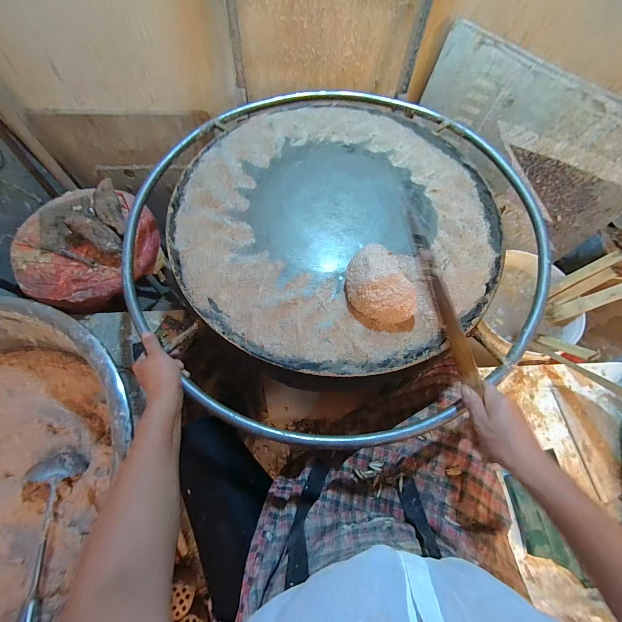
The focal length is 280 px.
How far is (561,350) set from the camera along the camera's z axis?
0.665 m

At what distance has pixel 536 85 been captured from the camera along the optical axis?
2.198 ft

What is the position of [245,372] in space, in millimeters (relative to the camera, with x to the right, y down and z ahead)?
(-270, 256, 1175)

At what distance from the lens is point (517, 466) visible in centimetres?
31.5

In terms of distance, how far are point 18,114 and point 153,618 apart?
1.191 metres

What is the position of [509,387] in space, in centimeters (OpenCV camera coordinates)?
(43.8, 16.9, 62.8)

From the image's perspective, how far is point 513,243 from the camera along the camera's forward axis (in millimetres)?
898

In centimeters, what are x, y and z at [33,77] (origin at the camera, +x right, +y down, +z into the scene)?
(-73.3, -61.7, 75.1)

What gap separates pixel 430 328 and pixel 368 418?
268 millimetres

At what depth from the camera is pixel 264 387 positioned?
119.6 centimetres

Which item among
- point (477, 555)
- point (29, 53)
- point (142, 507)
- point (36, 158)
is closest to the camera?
point (142, 507)

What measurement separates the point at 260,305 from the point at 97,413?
44.0cm

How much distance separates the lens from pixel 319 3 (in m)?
0.669

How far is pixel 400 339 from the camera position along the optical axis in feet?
1.510

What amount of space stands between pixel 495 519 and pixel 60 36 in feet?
4.501

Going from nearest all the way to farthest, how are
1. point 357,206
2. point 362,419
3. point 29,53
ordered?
point 357,206 → point 362,419 → point 29,53

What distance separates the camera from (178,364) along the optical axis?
466mm

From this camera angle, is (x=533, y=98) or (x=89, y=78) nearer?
(x=533, y=98)

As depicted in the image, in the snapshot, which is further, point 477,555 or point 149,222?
point 149,222

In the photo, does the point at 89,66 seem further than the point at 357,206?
Yes

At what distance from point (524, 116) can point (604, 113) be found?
6.01 inches

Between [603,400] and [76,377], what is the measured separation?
1137mm

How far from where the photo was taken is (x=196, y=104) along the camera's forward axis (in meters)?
0.845
